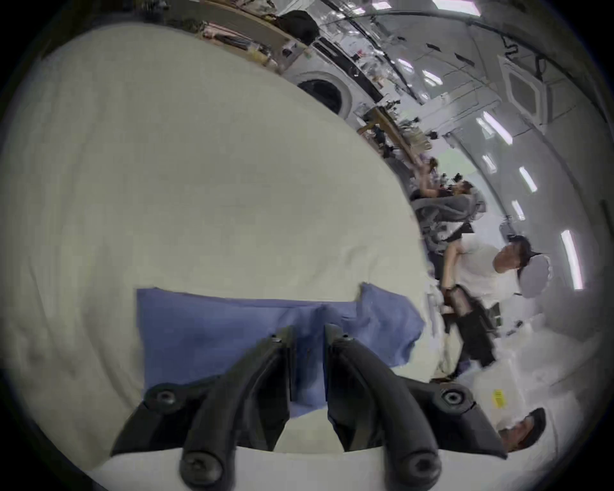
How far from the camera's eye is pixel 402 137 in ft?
3.77

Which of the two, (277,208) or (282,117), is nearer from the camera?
(277,208)

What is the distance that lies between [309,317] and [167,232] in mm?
171

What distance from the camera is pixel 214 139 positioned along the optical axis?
0.20 metres

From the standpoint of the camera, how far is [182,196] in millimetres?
155

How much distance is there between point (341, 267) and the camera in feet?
0.93

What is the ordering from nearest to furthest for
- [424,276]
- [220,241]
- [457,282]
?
[220,241] → [424,276] → [457,282]

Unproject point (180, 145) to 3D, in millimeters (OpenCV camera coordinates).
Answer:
(-156, -124, 167)

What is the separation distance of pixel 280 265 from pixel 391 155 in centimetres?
437.4

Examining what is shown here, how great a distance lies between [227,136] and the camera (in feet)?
0.74

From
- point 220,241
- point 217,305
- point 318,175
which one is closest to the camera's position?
point 217,305

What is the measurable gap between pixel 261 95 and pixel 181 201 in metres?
0.39

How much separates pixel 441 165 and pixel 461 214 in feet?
13.78

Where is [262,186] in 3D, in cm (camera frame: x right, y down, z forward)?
(-6.1, -8.1, 23.6)

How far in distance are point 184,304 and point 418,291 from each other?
63.0 cm

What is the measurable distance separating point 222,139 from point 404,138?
149.1 cm

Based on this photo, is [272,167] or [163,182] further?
[272,167]

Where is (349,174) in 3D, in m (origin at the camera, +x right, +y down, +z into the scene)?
(0.118, -0.201, 0.477)

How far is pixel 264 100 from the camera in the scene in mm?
345

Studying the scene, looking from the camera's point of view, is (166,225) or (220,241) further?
(220,241)

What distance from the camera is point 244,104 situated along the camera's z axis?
0.938 ft

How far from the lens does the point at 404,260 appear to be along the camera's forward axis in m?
0.52

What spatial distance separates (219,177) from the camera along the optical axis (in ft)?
0.64
